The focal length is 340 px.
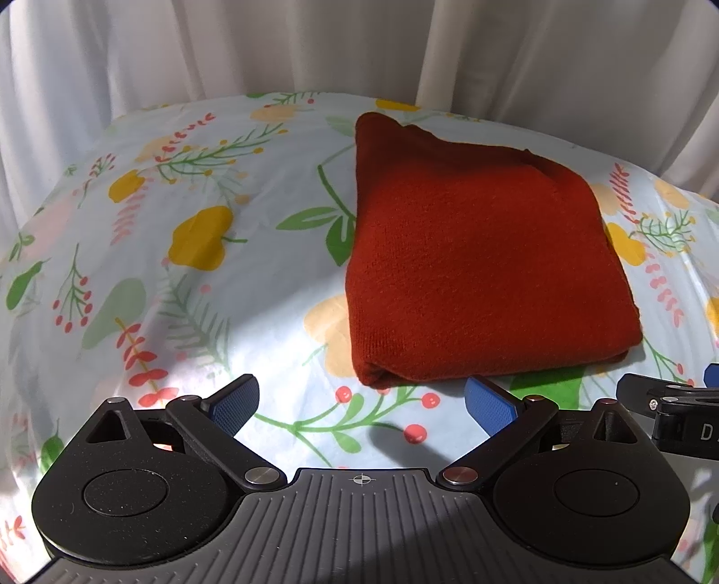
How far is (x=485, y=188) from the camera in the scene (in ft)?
0.808

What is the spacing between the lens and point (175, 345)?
23.4 cm

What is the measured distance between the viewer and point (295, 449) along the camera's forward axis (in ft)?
0.648

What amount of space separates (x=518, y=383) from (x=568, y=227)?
0.427 feet

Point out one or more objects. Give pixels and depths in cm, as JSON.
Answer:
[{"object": "rust-red knitted garment", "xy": [468, 265], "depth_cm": 20.9}, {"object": "floral sheet", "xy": [189, 279], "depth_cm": 26.3}]

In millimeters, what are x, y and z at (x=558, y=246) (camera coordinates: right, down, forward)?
(146, -38, 222)

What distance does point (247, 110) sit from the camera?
1.329ft

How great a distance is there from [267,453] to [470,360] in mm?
141

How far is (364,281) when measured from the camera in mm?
216

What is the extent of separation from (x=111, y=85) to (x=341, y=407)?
2.260 feet

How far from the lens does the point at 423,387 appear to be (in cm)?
21.9

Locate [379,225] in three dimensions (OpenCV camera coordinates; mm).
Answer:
(10, -49, 226)

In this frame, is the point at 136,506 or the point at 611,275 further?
the point at 611,275

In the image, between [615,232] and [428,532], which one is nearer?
[428,532]

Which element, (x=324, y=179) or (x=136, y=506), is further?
(x=324, y=179)

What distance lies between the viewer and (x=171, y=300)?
0.828 ft

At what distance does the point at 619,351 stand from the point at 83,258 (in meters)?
0.520

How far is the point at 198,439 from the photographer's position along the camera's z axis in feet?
0.228
